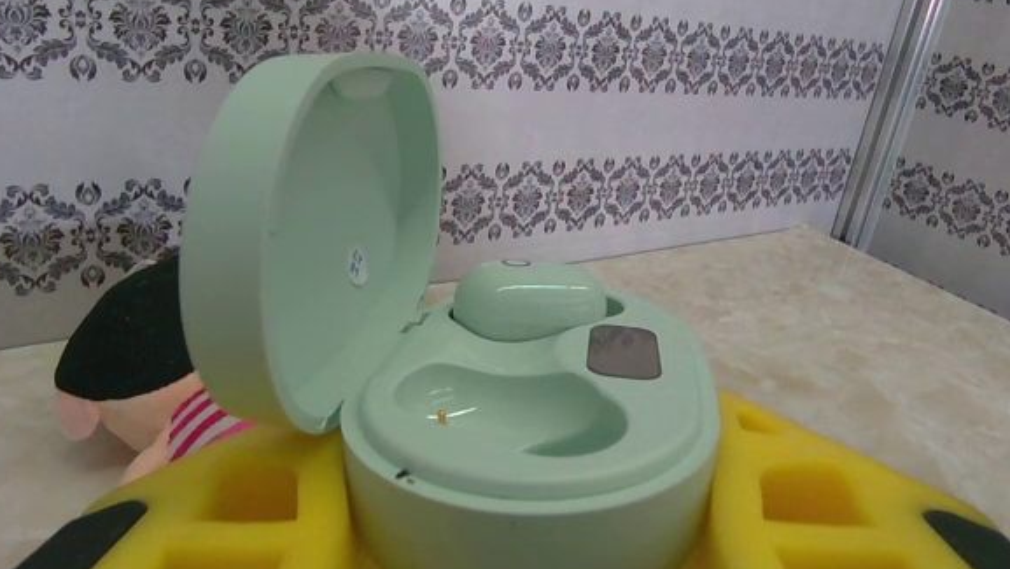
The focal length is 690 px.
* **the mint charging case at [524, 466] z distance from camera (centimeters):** 5.8
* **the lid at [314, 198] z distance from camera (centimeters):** 8.3
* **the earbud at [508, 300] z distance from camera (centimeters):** 9.0
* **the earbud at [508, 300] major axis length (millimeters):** 20
